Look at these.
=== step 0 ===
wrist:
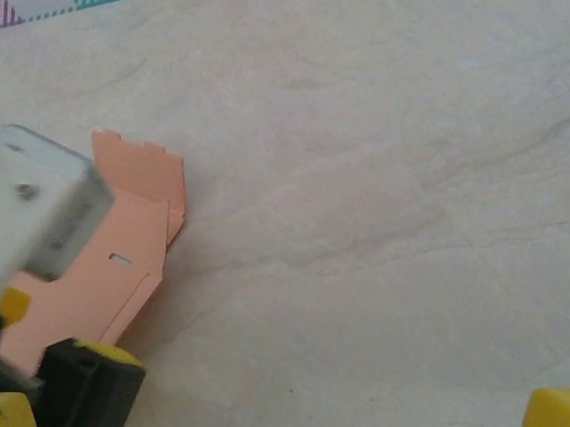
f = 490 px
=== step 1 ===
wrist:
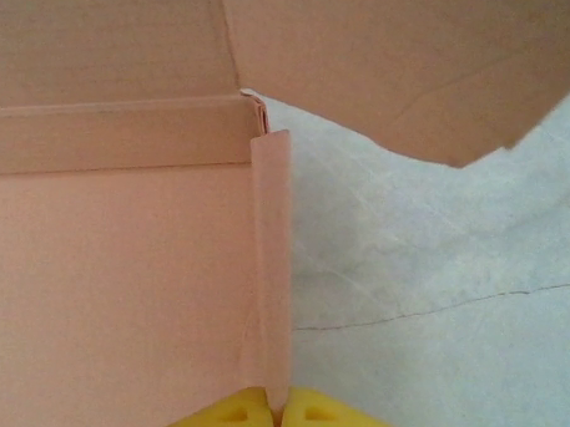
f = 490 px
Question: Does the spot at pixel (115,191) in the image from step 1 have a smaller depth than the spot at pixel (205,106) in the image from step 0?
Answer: yep

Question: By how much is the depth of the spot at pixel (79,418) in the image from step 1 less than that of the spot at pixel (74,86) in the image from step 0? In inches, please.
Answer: 13.7

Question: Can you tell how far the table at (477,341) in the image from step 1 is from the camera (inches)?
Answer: 4.8

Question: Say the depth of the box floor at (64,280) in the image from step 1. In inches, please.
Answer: 4.7

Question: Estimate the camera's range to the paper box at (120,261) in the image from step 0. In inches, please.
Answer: 12.6

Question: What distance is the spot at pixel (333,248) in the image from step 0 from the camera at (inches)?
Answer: 11.0

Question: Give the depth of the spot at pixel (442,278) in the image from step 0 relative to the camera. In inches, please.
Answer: 9.9

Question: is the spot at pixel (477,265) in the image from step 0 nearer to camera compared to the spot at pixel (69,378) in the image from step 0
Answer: nope

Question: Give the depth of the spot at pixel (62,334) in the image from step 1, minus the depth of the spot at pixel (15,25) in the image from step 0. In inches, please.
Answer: -19.4

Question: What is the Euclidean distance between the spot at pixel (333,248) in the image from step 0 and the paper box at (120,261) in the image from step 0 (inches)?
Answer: 5.6

